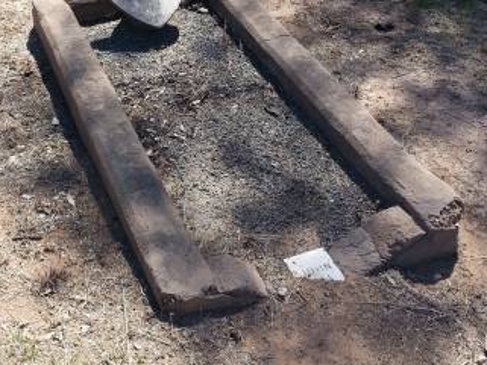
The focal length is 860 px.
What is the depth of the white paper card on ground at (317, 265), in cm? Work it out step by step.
Edge pixels: (284, 262), (338, 267)
Real span: about 21.7 cm
Span in pixels = sqrt((338 - 284)^2 + (267 - 262)^2) = 54 px
Depth = focal length * real span / span in pixels = 860 * 21.7 / 54 = 345.6 cm
